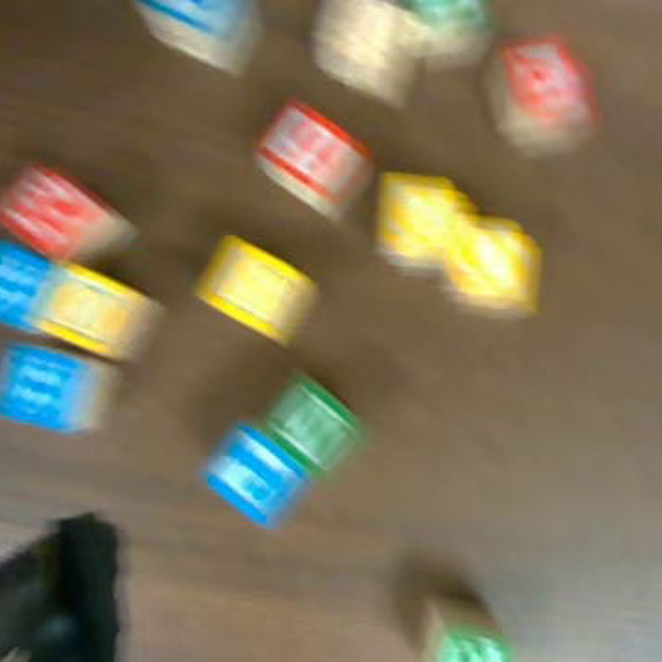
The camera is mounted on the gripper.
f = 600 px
<question>If I poke the right side of the blue-faced cube seen at (x=56, y=387), as seen in the image, does it move closer to the green cube seen at (x=313, y=423)?</question>
<answer>no</answer>
<question>Printed on a clear overhead transparency and flipped over, which side of the blue-faced cube seen at (x=56, y=387) would the green cube seen at (x=313, y=423) show up on, left or right?</question>
<answer>left</answer>
